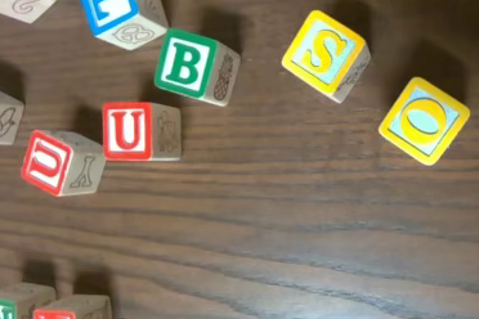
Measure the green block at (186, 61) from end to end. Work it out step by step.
True span ≈ 3.0 cm
Edges: (177, 93), (194, 34)
Apparent span = √((194 − 177)² + (93 − 34)²) = 61 px
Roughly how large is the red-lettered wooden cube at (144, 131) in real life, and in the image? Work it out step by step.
True span ≈ 4.0 cm
Edges: (103, 131), (179, 131)
Apparent span = 179 − 103 = 76 px
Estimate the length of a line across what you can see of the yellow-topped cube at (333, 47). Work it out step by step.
True span ≈ 3.0 cm
Edges: (310, 84), (346, 27)
Apparent span = √((346 − 310)² + (84 − 27)²) = 67 px
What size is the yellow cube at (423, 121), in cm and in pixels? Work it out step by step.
True span ≈ 3.0 cm
Edges: (404, 151), (444, 92)
Apparent span = √((444 − 404)² + (151 − 92)²) = 71 px
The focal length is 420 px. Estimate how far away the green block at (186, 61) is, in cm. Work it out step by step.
Distance from the camera = focal length × true span ÷ apparent span = 420 × 3.0 ÷ 61 = 20.7 cm
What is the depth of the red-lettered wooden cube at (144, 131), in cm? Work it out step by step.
Distance from the camera = focal length × true span ÷ apparent span = 420 × 4.0 ÷ 76 = 22.1 cm
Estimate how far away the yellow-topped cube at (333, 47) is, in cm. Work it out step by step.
Distance from the camera = focal length × true span ÷ apparent span = 420 × 3.0 ÷ 67 = 18.8 cm
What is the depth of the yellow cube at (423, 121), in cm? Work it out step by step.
Distance from the camera = focal length × true span ÷ apparent span = 420 × 3.0 ÷ 71 = 17.7 cm
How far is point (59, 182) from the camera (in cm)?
23.4
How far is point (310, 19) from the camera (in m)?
0.19
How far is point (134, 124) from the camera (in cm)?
21.8
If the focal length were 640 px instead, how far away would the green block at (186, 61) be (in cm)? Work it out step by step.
Distance from the camera = focal length × true span ÷ apparent span = 640 × 3.0 ÷ 61 = 31.5 cm
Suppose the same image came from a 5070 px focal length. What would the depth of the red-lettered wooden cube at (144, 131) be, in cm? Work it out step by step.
Distance from the camera = focal length × true span ÷ apparent span = 5070 × 4.0 ÷ 76 = 266.8 cm
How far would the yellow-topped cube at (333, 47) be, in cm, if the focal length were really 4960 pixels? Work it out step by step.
Distance from the camera = focal length × true span ÷ apparent span = 4960 × 3.0 ÷ 67 = 222.1 cm
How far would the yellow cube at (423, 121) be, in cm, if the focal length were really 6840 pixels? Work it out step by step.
Distance from the camera = focal length × true span ÷ apparent span = 6840 × 3.0 ÷ 71 = 289.0 cm
